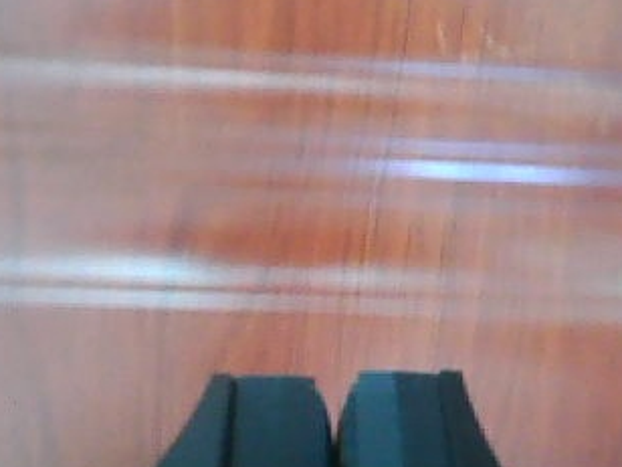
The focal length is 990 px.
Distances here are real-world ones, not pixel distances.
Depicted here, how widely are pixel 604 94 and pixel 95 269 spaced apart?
0.321 ft

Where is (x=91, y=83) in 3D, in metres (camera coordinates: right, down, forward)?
(-0.037, -0.026, 0.170)

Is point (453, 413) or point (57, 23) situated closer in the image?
point (453, 413)

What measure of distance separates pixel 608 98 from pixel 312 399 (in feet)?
0.319

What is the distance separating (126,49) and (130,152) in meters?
0.019

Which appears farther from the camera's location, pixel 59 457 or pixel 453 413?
pixel 59 457

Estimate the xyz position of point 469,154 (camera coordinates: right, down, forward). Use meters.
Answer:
(0.029, -0.014, 0.181)

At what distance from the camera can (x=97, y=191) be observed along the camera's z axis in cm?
18.0

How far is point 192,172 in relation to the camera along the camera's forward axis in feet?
0.592

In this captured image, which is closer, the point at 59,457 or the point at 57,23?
the point at 57,23

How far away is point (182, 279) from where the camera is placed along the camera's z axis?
190 millimetres

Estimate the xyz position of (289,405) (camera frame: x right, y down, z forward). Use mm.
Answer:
(-2, 18, 103)

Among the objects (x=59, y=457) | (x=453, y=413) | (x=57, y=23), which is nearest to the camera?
(x=453, y=413)

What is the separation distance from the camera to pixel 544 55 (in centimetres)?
17.2

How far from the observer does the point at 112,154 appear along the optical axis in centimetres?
17.7

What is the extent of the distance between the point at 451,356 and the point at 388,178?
4.2cm

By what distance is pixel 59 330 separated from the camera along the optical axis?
19.2cm

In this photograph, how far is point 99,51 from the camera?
16.8cm

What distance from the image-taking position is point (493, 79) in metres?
0.174

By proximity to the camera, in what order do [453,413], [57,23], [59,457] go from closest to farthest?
[453,413], [57,23], [59,457]

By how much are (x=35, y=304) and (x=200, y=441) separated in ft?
0.327

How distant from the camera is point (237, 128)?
0.580 feet

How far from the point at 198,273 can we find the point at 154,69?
41 millimetres
